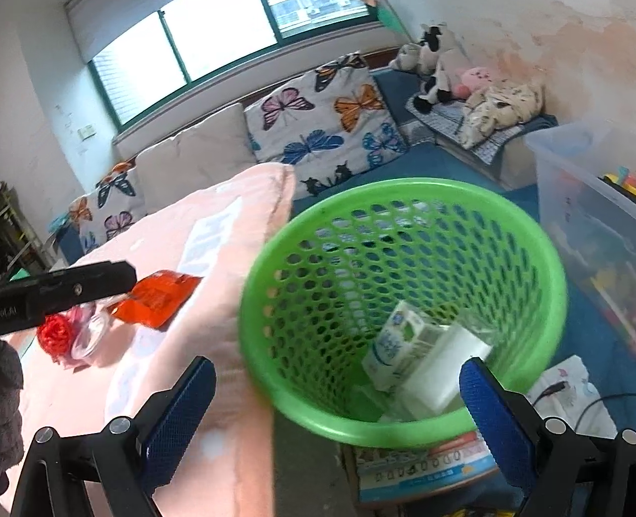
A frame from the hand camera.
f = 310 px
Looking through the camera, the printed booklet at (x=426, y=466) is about 304 mm away.
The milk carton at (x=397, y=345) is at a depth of 361 mm.
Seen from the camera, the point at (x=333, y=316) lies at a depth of 382 mm.
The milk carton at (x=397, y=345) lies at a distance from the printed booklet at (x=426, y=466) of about 165 mm.
